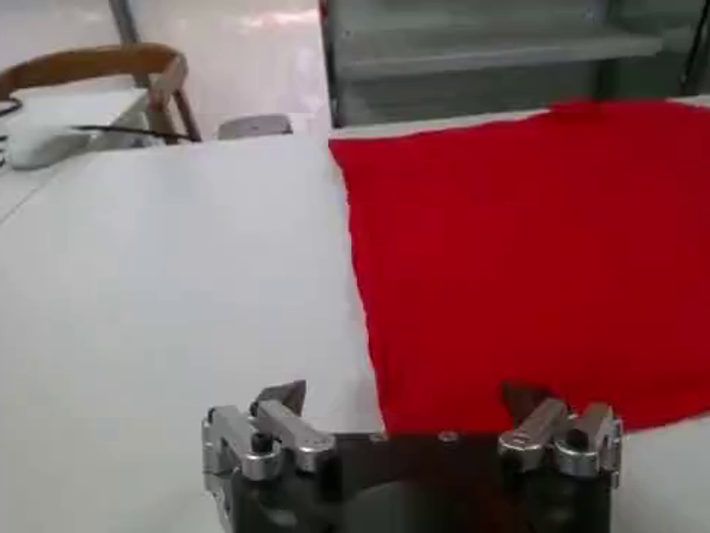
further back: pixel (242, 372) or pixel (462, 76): pixel (462, 76)
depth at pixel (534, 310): 31.1 cm
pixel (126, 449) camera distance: 25.1 cm
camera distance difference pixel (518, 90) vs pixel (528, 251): 127.2 cm
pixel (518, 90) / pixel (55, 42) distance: 163.8 cm
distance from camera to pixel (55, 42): 173.2 cm
